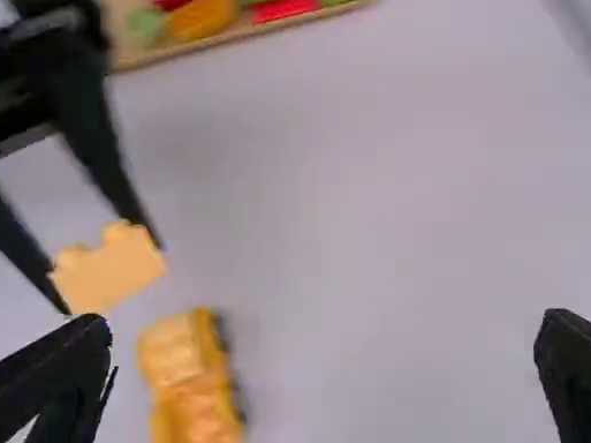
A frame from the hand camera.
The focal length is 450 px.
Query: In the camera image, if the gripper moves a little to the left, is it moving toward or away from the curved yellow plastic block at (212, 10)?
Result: toward
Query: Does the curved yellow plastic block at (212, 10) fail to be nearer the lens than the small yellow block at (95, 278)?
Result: yes
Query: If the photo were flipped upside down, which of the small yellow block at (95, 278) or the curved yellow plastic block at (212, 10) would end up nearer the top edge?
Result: the small yellow block
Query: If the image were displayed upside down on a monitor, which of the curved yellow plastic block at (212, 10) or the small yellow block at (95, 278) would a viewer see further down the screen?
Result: the curved yellow plastic block
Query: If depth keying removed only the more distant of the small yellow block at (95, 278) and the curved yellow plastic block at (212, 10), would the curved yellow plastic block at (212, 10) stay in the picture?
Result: no
